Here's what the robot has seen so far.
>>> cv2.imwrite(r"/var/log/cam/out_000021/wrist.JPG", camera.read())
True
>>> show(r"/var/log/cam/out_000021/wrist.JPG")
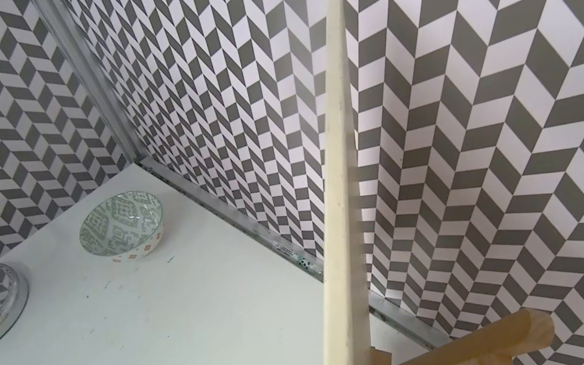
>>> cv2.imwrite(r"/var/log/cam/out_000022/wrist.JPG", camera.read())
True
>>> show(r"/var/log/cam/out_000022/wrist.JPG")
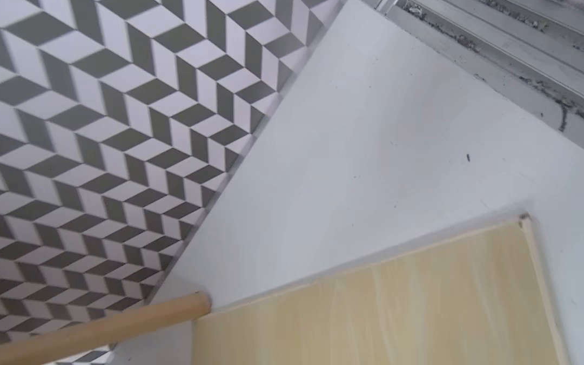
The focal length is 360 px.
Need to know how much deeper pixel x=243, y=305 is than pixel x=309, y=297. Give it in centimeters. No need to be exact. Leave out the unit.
5
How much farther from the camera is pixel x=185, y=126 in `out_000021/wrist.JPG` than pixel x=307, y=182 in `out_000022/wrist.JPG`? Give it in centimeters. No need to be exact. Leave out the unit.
23
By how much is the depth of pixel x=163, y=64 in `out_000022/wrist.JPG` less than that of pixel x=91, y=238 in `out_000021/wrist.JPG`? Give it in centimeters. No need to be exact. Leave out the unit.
24
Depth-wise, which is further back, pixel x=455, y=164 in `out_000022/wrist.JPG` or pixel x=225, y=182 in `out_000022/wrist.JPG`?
pixel x=225, y=182 in `out_000022/wrist.JPG`
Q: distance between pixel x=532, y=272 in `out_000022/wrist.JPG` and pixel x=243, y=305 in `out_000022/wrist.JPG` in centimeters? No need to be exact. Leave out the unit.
22
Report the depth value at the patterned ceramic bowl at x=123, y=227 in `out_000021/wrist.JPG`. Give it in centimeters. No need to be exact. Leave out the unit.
61
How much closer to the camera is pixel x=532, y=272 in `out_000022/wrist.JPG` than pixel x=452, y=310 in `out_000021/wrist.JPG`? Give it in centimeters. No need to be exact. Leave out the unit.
23
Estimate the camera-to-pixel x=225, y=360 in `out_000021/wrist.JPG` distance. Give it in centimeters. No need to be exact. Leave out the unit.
45
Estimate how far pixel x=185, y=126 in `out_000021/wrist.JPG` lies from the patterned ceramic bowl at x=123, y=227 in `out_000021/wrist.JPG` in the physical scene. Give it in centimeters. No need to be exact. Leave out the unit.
20
